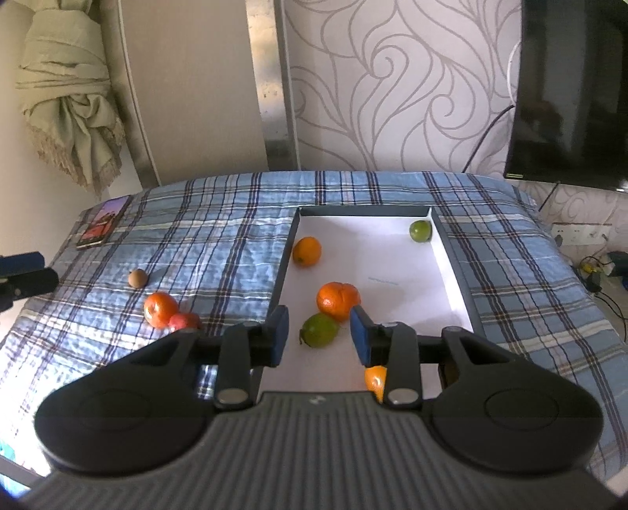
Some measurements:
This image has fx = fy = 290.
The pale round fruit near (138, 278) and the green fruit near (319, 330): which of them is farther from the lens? the pale round fruit
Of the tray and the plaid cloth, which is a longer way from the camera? the plaid cloth
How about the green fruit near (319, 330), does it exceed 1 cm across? yes
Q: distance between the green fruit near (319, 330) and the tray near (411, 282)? roughly 12.1 cm
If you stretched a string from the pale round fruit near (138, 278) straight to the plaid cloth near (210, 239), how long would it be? roughly 11.7 cm
